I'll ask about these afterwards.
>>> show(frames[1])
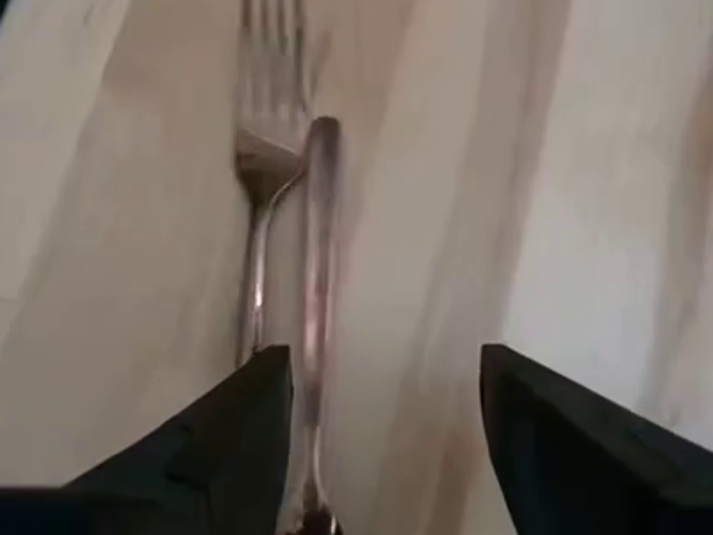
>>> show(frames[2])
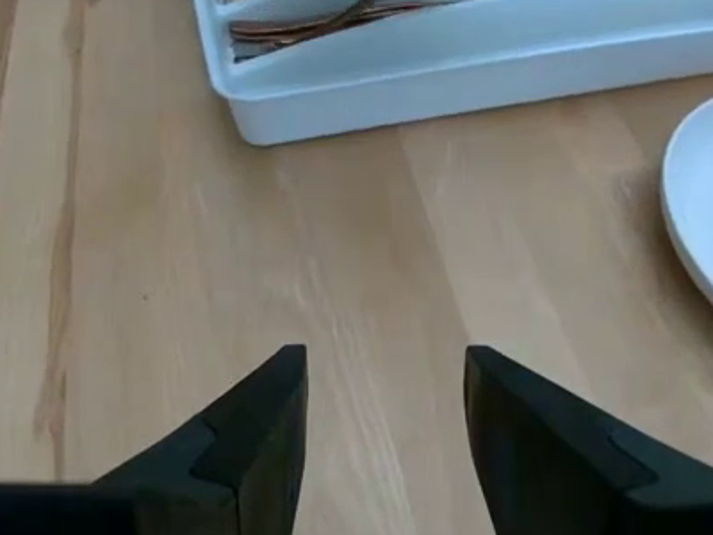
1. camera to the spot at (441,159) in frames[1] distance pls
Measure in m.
0.170
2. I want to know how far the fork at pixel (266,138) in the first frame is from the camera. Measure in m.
0.175
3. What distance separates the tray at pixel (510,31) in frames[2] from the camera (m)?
0.359
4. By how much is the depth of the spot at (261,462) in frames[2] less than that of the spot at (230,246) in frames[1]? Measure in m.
0.104
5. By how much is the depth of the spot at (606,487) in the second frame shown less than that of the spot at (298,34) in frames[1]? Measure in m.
0.122
